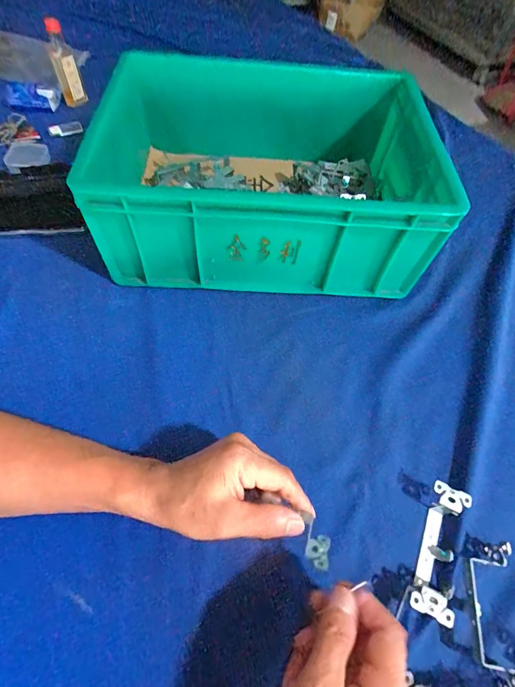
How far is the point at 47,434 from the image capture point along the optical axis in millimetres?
306

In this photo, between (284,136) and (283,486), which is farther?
(284,136)

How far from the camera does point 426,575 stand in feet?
1.036

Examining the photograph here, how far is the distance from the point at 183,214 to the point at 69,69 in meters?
0.491

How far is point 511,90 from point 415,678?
2507mm

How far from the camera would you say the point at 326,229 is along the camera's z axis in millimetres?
386

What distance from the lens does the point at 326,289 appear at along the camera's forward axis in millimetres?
468

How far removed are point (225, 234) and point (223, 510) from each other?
273mm

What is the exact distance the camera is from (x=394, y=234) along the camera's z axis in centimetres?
38.7

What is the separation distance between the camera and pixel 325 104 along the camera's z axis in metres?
0.537

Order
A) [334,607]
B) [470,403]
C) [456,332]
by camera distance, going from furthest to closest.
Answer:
[456,332], [470,403], [334,607]

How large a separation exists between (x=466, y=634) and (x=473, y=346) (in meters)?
0.292

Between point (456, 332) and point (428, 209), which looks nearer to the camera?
point (428, 209)

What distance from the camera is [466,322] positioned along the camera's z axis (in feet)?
1.510

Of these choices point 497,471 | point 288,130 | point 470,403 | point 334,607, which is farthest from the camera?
point 288,130

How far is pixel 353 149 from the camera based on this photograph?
0.582 metres

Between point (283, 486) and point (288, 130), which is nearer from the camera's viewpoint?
point (283, 486)

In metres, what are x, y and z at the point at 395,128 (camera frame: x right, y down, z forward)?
(0.197, -0.306, 0.512)

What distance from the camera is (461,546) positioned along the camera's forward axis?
325 mm

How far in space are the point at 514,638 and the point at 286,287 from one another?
397mm

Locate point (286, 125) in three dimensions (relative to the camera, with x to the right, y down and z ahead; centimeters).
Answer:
(4.5, -34.3, 56.6)

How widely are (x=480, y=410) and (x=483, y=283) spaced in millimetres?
196

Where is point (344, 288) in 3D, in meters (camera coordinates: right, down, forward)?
(0.113, -0.071, 0.466)
